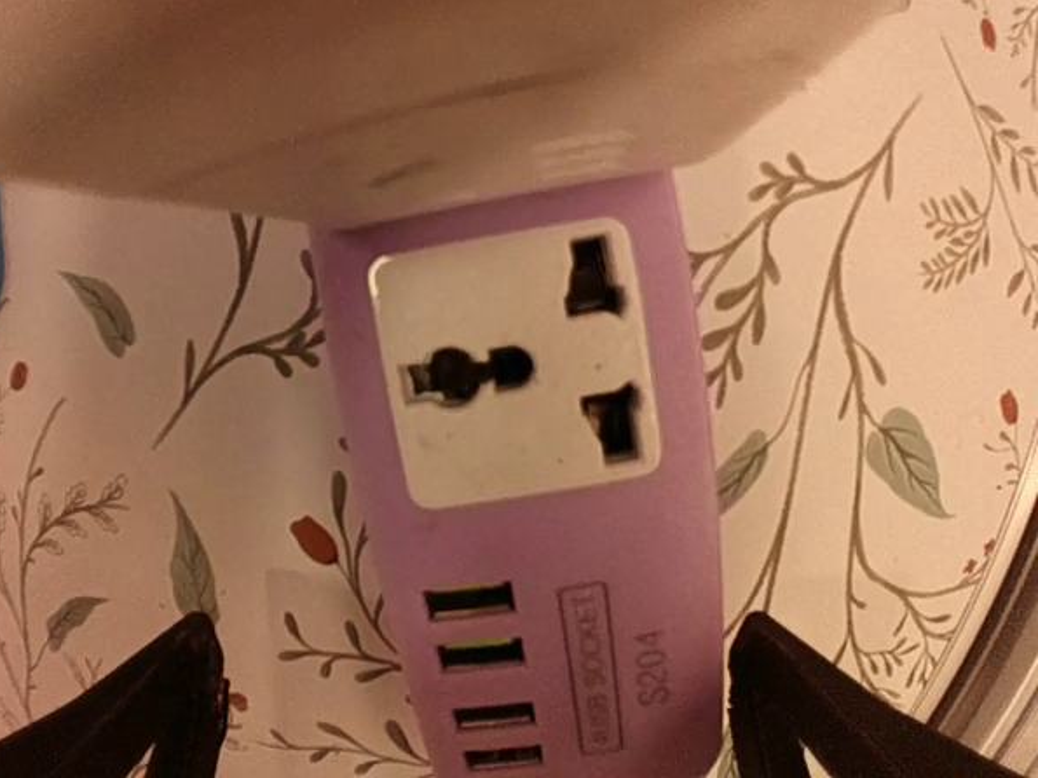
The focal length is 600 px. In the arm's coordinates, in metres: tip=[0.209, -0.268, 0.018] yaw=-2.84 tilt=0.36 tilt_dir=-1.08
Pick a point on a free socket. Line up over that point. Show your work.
Free socket: at (517, 361)
Spot straight below the gripper: (476, 658)
Gap right in the picture ≈ 0.006 m
Gap up in the picture ≈ 0.053 m
Picture right, in the arm's axes = (cos(yaw), sin(yaw)) = (cos(-2.84), sin(-2.84)) = (-0.955, -0.297)
Picture up, in the arm's axes = (-sin(yaw), cos(yaw)) = (0.297, -0.955)
Move = gap right × picture right + gap up × picture up = 0.006 × (-0.955, -0.297) + 0.053 × (0.297, -0.955) = (0.010, -0.052) m
New position = tip + move = (0.209, -0.268) + (0.010, -0.052) = (0.219, -0.320) m
Distance to move = √(0.010² + (-0.052)²) = 0.053 m
Lined up before the move (within 0.02 m)? 0.053 ≥ 0.02, so no
